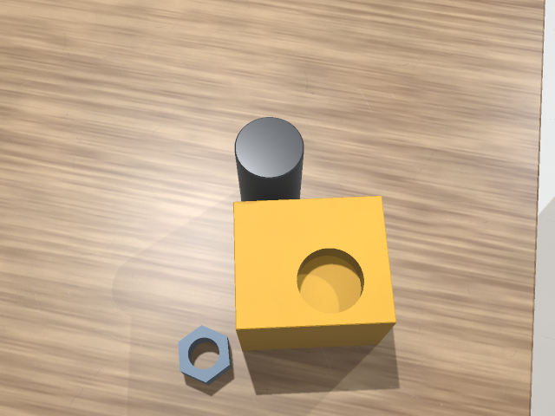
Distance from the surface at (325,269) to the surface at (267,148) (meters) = 0.08
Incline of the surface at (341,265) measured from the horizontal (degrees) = 1
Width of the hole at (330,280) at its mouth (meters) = 0.04
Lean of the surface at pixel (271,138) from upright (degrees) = 90
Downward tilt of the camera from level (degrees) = 68
